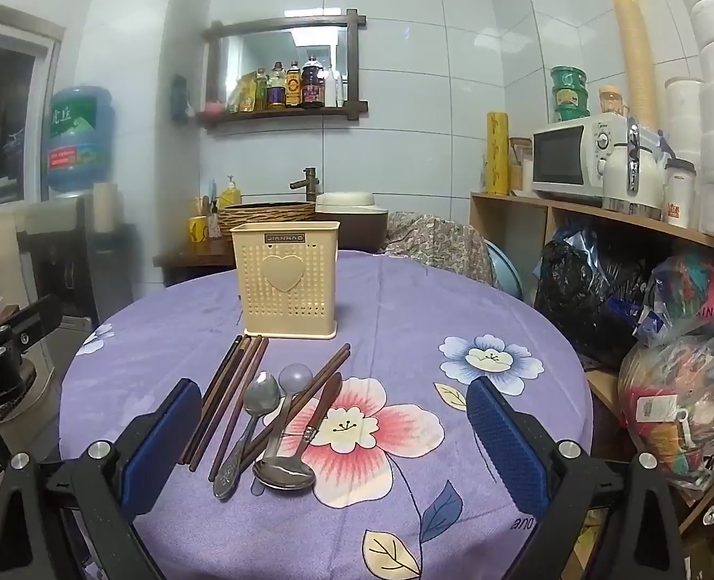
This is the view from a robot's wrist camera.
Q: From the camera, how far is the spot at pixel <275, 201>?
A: 139.9 centimetres, roughly.
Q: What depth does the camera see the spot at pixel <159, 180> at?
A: Its depth is about 99.7 centimetres.
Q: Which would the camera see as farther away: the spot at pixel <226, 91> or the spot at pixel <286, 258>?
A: The spot at pixel <226, 91> is further.
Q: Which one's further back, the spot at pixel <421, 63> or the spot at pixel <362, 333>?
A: The spot at pixel <421, 63> is farther.
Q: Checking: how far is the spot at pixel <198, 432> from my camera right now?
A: I'd estimate 25.1 centimetres.
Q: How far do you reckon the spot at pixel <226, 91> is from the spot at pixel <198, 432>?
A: 151.2 centimetres
